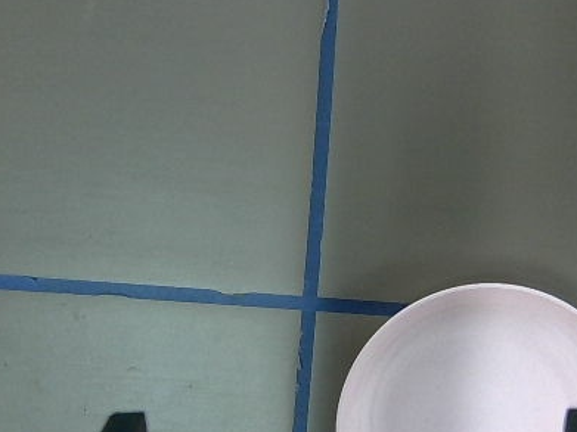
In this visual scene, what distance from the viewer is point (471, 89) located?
45.9 centimetres

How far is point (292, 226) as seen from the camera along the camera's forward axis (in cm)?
46.9

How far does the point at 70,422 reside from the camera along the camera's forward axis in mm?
482

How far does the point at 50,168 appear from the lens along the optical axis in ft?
1.550

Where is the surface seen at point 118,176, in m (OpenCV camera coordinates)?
(-0.114, -0.027, 0.471)

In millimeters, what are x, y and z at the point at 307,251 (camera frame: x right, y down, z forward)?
(13, 24, 469)

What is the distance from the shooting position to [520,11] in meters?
0.456

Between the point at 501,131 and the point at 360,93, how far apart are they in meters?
0.097

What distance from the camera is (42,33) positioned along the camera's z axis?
1.535 feet

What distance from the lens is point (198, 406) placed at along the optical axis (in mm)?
478

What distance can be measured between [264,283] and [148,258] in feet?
0.267

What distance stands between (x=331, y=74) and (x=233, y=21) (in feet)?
0.238

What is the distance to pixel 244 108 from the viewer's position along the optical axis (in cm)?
46.6

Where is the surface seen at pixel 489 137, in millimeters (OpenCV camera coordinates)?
(133, -52, 461)

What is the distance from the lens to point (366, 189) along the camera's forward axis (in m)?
0.466

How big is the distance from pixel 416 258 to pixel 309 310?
0.082 meters

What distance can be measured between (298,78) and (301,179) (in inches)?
2.60

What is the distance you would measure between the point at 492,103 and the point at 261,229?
17.4 centimetres
